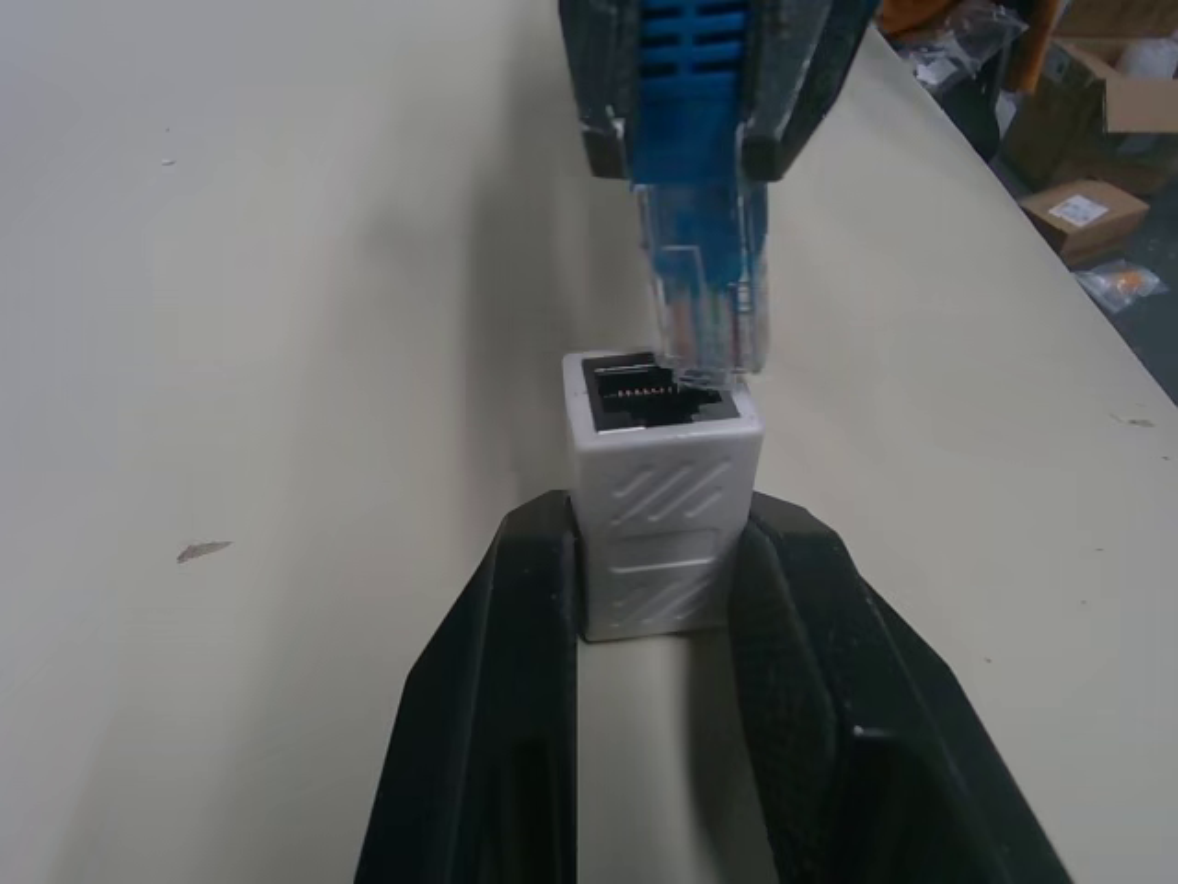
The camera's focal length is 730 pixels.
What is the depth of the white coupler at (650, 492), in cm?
8.0
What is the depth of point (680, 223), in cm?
7.1
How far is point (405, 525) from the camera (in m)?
0.109
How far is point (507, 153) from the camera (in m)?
0.192
